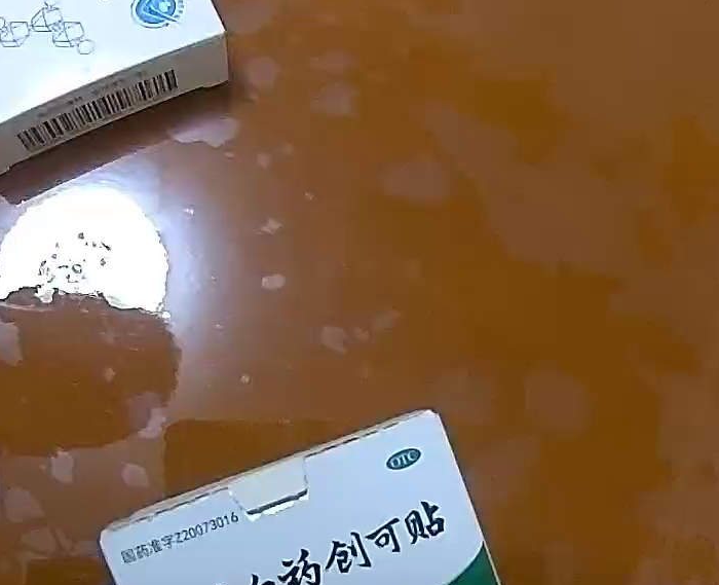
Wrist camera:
Question: Estimate depth: the point at <274, 512>.
Answer: 0.11 meters

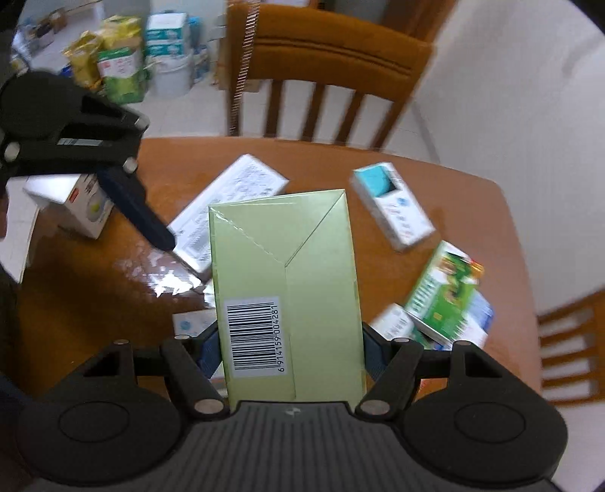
Question: Estimate depth: the point at <110, 382>.
Answer: 0.06 meters

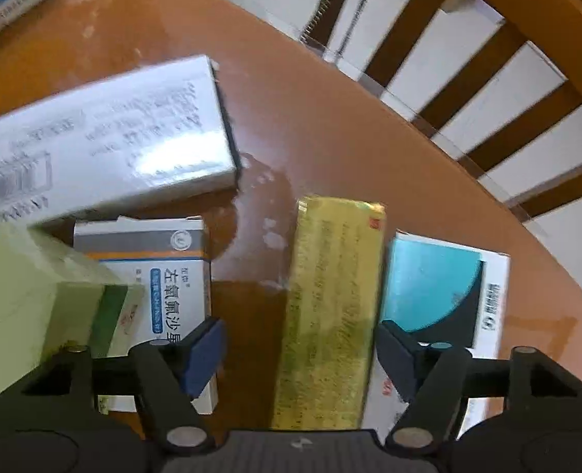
Question: Estimate depth: the point at <116, 99>.
Answer: 0.16 meters

